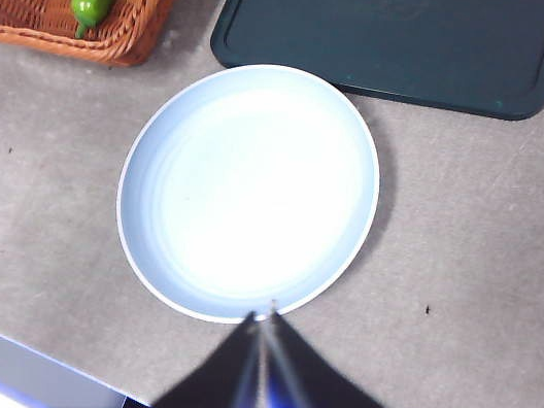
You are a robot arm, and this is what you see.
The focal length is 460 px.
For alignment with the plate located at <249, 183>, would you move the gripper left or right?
For the plate located at <249, 183>, it's left.
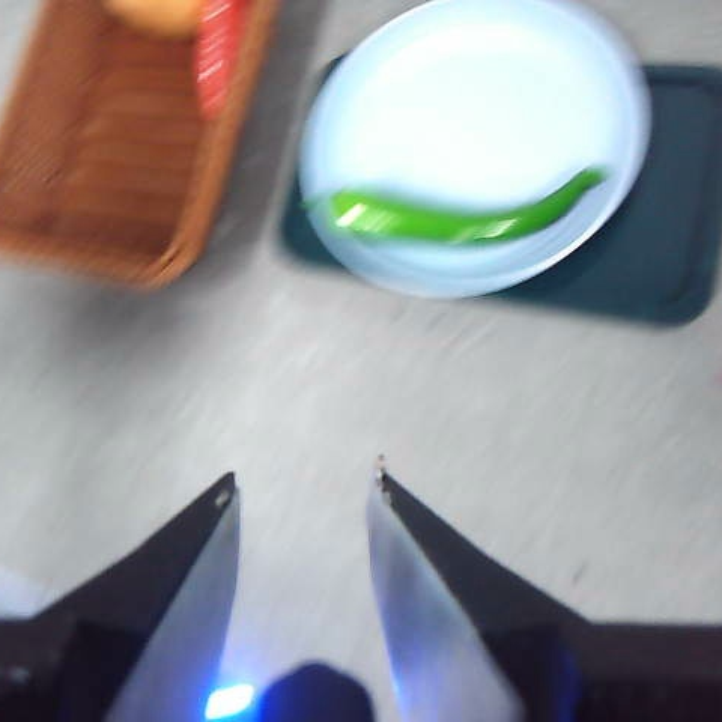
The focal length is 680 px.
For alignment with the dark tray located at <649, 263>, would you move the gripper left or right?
For the dark tray located at <649, 263>, it's right.
